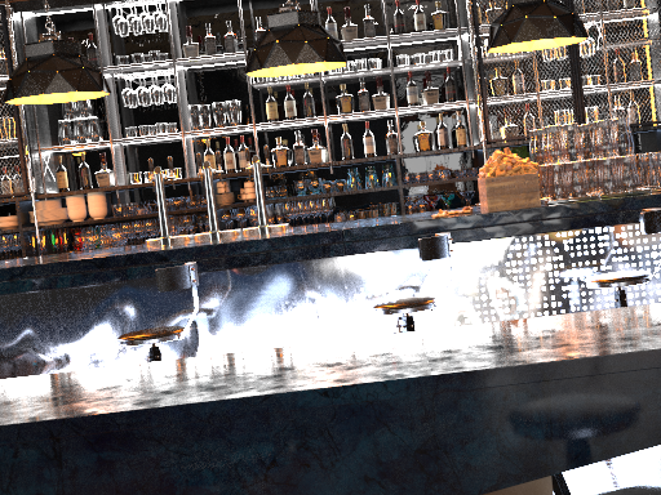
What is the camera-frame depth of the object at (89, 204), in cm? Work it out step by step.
Opposite edges: (66, 206), (107, 206)
Actual size across the view ≈ 32.6 cm
Apparent size = 107 - 66 = 41 px
Focal length ≈ 1140 px
Depth = focal length * actual size / apparent size = 1140 * 32.6 / 41 = 906.4 cm
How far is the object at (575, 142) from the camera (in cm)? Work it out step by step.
Opposite edges: (573, 123), (578, 160)
Actual size across the view ≈ 20.3 cm
Apparent size = sqrt((578 - 573)^2 + (160 - 123)^2) = 37 px
Depth = focal length * actual size / apparent size = 1140 * 20.3 / 37 = 625.5 cm
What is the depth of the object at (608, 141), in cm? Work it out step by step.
Opposite edges: (605, 119), (606, 158)
Actual size across the view ≈ 21.0 cm
Apparent size = sqrt((606 - 605)^2 + (158 - 119)^2) = 39 px
Depth = focal length * actual size / apparent size = 1140 * 21.0 / 39 = 613.8 cm
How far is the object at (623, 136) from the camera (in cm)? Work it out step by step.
Opposite edges: (621, 117), (625, 155)
Actual size across the view ≈ 20.9 cm
Apparent size = sqrt((625 - 621)^2 + (155 - 117)^2) = 38 px
Depth = focal length * actual size / apparent size = 1140 * 20.9 / 38 = 627.0 cm
